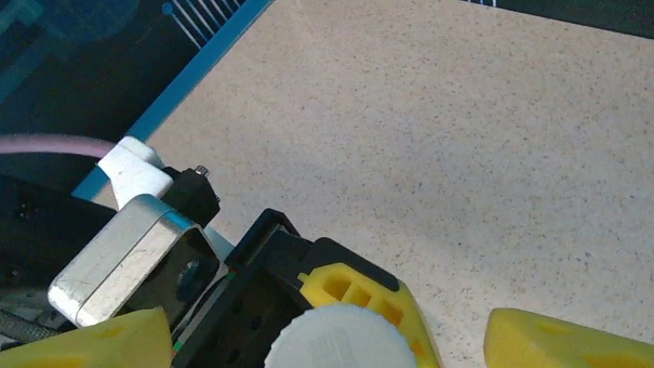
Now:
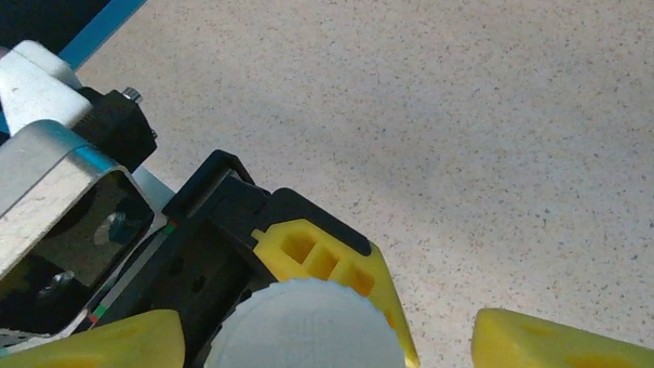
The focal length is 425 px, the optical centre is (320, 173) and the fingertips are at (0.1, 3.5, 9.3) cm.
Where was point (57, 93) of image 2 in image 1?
[149, 173]
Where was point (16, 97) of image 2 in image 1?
[122, 179]
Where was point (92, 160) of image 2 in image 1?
[177, 221]
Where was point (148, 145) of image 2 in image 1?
[214, 208]
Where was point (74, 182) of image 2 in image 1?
[165, 237]
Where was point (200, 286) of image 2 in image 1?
[257, 324]
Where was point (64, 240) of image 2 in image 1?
[155, 283]
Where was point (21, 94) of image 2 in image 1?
[124, 176]
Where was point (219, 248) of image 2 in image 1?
[272, 290]
